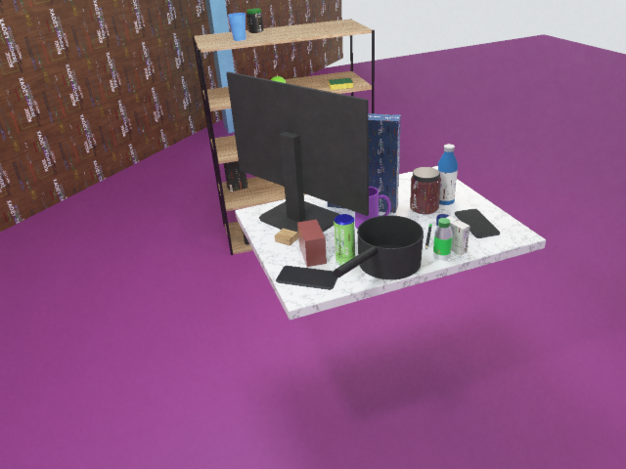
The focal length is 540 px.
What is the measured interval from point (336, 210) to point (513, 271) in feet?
4.104

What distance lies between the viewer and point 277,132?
1.570 metres

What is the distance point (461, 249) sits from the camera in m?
1.443

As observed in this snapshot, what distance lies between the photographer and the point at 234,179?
283.2 cm

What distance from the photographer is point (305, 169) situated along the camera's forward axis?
1.556m

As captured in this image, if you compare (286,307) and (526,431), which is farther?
(526,431)

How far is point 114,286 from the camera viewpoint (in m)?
2.645

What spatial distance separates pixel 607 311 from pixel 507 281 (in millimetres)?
422

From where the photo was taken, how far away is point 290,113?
59.02 inches

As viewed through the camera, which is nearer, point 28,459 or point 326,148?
point 326,148

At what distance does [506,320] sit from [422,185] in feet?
3.190

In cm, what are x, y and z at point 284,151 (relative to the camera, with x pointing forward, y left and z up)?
(154.6, 8.2, 23.6)

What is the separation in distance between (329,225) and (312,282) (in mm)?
287

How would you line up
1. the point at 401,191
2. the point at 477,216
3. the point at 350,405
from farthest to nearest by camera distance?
1. the point at 350,405
2. the point at 401,191
3. the point at 477,216

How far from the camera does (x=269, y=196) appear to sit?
2784 mm

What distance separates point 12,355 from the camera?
2.265 m

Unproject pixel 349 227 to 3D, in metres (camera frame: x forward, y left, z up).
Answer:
(1.379, -0.093, 0.019)
